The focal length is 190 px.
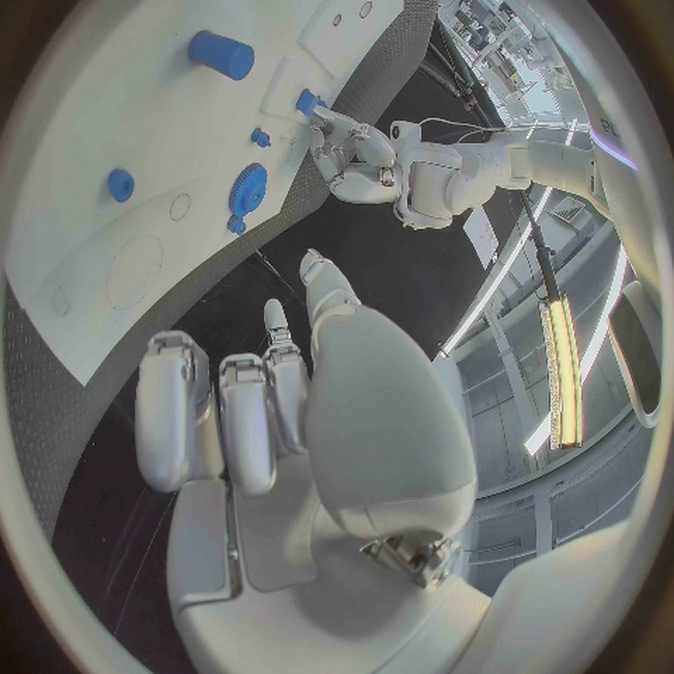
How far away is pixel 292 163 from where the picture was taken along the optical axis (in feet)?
0.921

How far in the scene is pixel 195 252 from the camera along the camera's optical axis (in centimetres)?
19.3

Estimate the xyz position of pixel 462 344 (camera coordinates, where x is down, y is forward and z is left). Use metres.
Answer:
(0.117, 2.799, -2.274)

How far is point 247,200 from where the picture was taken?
20.1cm

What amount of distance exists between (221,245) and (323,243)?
0.870m

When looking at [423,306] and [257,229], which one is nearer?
[257,229]

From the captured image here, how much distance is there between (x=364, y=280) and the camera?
3.512 ft

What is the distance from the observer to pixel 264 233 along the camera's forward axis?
391 millimetres

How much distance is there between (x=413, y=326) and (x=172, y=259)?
117.0 centimetres

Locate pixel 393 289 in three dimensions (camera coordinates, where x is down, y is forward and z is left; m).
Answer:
(-0.217, 1.065, -0.372)

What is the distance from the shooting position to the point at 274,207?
1.125 ft

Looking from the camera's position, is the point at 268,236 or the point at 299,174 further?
the point at 268,236

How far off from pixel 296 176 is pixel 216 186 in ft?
0.755

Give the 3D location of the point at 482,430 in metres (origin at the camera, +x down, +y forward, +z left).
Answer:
(1.197, 2.298, -2.410)

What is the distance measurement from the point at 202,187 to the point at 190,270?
0.323 ft

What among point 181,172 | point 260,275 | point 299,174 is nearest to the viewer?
point 181,172

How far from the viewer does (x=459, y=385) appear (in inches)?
108.90

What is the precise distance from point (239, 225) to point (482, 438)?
3.477 meters

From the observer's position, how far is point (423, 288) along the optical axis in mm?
1042

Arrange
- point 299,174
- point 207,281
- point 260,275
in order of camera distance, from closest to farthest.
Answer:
1. point 207,281
2. point 299,174
3. point 260,275

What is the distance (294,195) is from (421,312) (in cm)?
94.8

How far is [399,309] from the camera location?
1089mm
